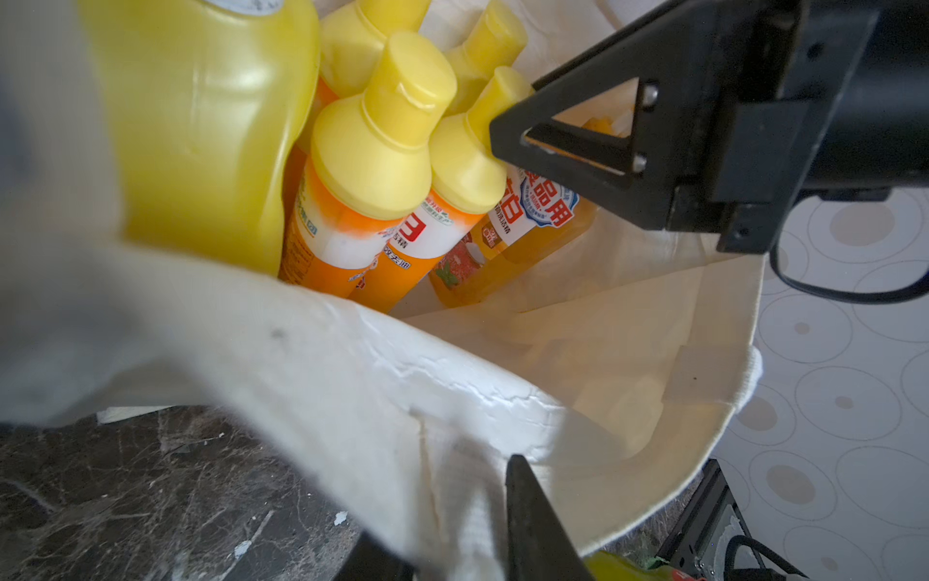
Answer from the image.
Input: do i go right to grab the big yellow bottle at [366, 182]? Return a boolean.
Output: false
Input: Along the tool's pointing axis, how far past the tip is the big yellow bottle at [366, 182]? No need to be exact.
Output: 71 mm
